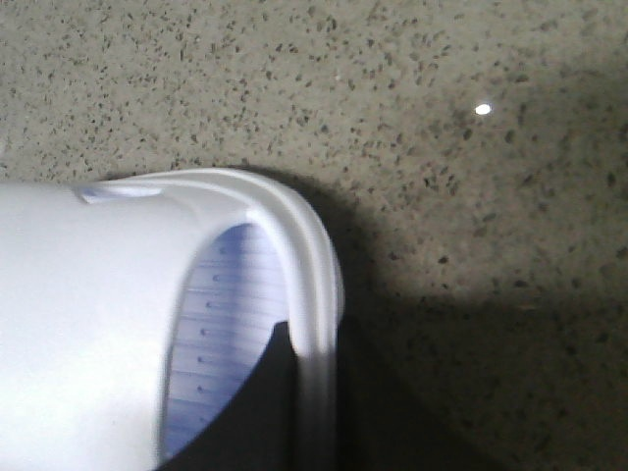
What distance separates point (447, 397) from the camera in cm? Leave out the unit.
=> 12.5
Find the distance between point (205, 409) and the camera. Report lengths in cm. Leave out the unit.
=> 14.2
What's the z-distance of point (310, 294) from the camera in cm? Leave out the unit.
=> 10.6
How far away does point (250, 282) sit from the point where this was shot in cm? Leave out the unit.
=> 14.1
How far from point (447, 397) is point (205, 409) in cm? Leave out the unit.
=> 6.9
Is point (302, 104) farther from the camera than point (612, 104), or is it the other way around?
=> point (302, 104)
Estimate depth: point (15, 381). Report lengths in cm. Leave out the unit.
=> 14.6
Calculate the distance from point (302, 104) to point (612, 104). Report lengths in cm. Leave out the unit.
=> 8.7
